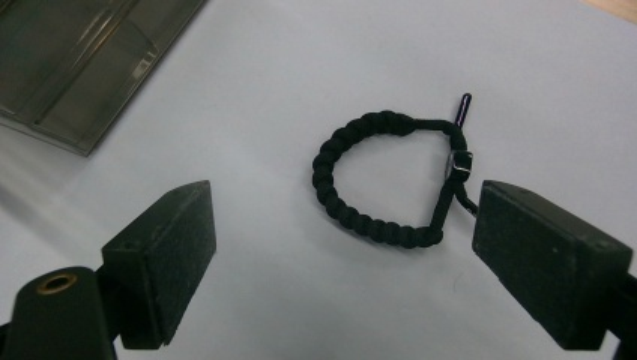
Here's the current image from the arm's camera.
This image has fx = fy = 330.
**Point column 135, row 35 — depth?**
15.3cm

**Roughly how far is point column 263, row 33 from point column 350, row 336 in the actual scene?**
15.9cm

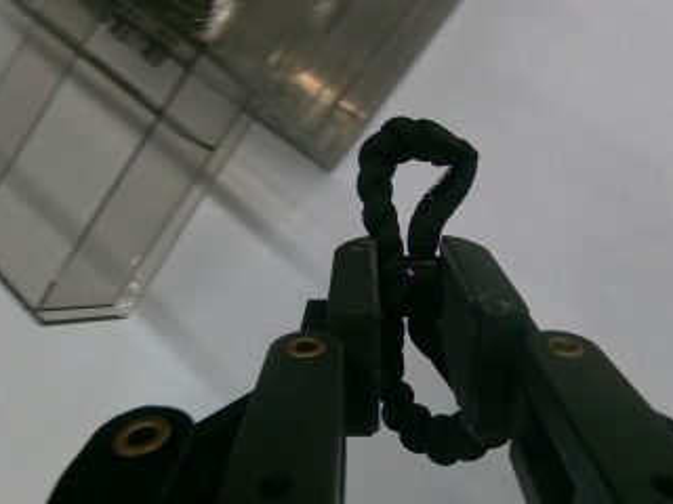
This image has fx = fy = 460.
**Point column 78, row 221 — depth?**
25.3cm

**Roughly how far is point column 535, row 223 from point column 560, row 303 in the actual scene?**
3.4cm

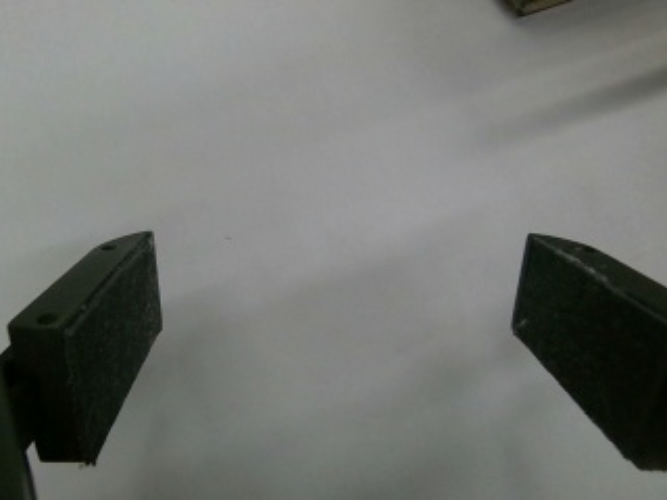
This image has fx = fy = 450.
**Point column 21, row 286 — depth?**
11.7cm

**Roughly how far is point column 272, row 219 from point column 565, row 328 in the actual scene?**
7.9cm

